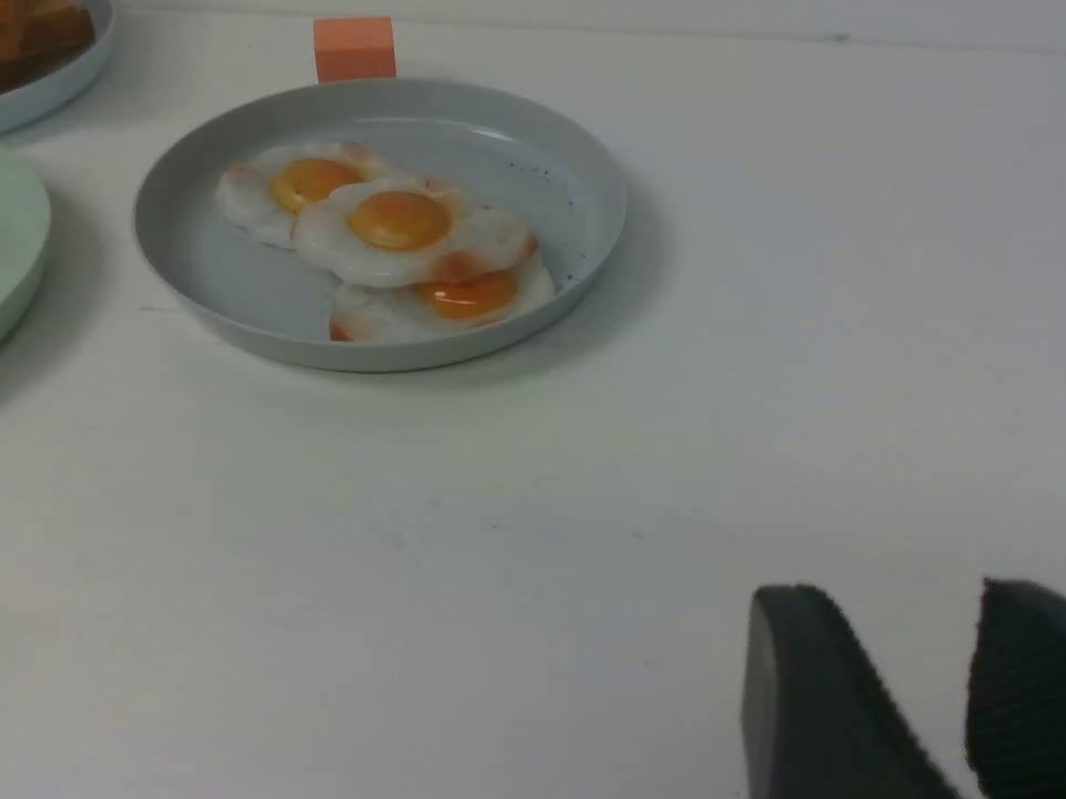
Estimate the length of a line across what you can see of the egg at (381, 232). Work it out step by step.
Actual size: about 8.8 cm
Edges: (292, 240), (524, 221)
Size in pixels = sqrt((524 - 292)^2 + (240 - 221)^2) = 233 px
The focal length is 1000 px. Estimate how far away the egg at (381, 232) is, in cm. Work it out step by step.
Distance = focal length * actual size / size in pixels = 1000 * 8.8 / 233 = 37.8 cm
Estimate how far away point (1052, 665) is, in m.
0.095
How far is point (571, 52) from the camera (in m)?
0.525
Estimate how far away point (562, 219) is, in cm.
40.7
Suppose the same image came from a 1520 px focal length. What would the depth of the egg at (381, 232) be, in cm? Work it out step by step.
Distance = focal length * actual size / size in pixels = 1520 * 8.8 / 233 = 57.4 cm
